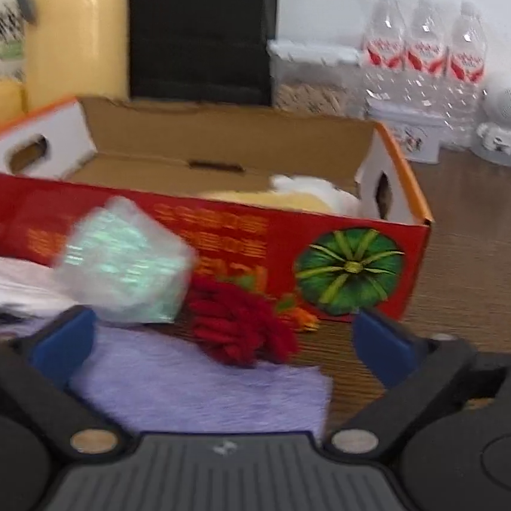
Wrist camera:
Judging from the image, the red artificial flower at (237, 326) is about 5 cm long.
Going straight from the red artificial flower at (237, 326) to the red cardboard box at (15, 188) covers 16 cm.
